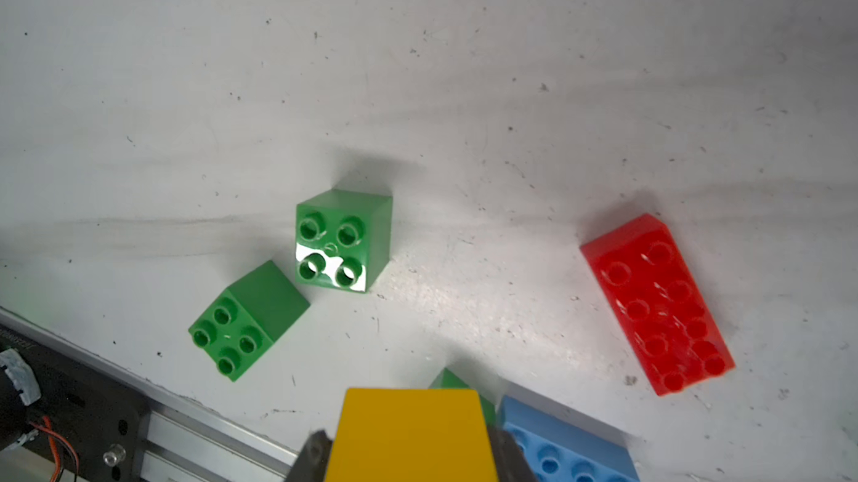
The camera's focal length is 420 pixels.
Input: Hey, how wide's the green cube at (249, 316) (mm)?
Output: 31mm or so.
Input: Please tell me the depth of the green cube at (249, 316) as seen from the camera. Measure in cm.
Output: Looks like 18.2cm.
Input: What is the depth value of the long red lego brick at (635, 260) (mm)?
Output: Roughly 164mm.
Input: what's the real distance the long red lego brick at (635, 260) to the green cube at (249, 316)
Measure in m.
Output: Roughly 0.162m in a straight line.
